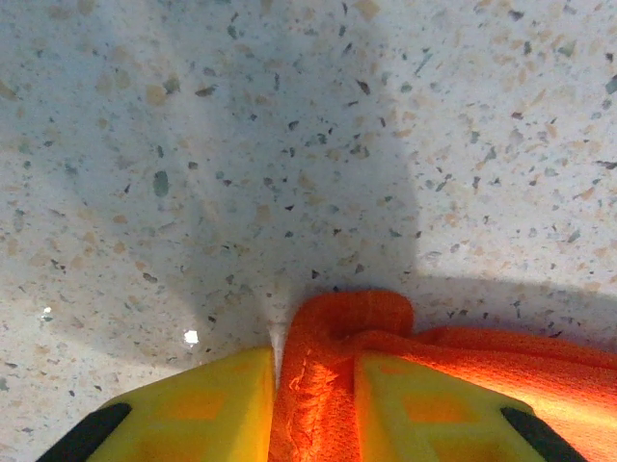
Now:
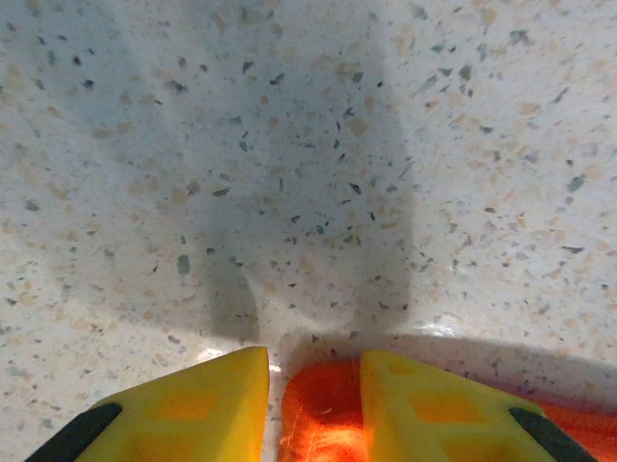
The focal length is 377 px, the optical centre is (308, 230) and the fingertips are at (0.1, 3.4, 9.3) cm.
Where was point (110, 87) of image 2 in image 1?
out of view
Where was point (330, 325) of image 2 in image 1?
[333, 258]
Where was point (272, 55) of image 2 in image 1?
out of view
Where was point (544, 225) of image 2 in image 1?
[577, 135]
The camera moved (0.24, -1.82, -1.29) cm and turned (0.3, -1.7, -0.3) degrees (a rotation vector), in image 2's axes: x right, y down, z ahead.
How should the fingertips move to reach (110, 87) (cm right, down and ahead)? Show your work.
In image 1: out of view, so can't triangulate
Depth by eye ≈ 8.1 cm
Right of the camera = (x - centre x) × depth / focal length = (110 - 308) × 8.1 / 377 = -4.3 cm
Down from the camera = (y - centre y) × depth / focal length = (87 - 230) × 8.1 / 377 = -3.1 cm
From the fingertips = (right, down, depth) - fingertips = (-4.3, -3.1, 8.1) - (0.1, 3.4, 9.3) = (-4.4, -6.5, -1.2) cm
Between the fingers? no
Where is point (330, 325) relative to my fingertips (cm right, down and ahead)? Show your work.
In image 1: (333, 258)
Lens distortion: small
Without the rotation = (333, 258) rotated by (-0.3, 1.7, 0.3) degrees = (344, 260)
Disparity in y = 260 - 325 = -65 px
Pixels from centre = 260 - 230 = 30 px
Depth = (focal length × move down - pixels from centre × move ahead) / disparity = (377 × (-1.82) - 30 × (-1.29)) / (-65) = (-686.14 - (-38.7)) / (-65) = -647.44 / (-65) = 10.0 cm
Right of the camera = (x - centre x) × depth / focal length = (330 - 308) × 10.0 / 377 = 0.6 cm
Down from the camera = (y - centre y) × depth / focal length = (325 - 230) × 10.0 / 377 = 2.5 cm
From the fingertips = (right, down, depth) - fingertips = (0.6, 2.5, 10.0) - (0.1, 3.4, 9.3) = (0.5, -0.9, 0.7) cm
Between the fingers? maybe
